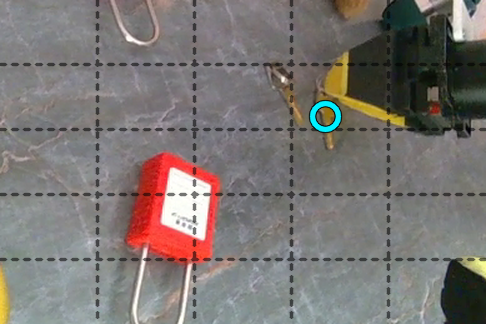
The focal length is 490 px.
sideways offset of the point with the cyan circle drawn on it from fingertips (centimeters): right: 8.2
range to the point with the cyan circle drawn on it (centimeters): 39.4
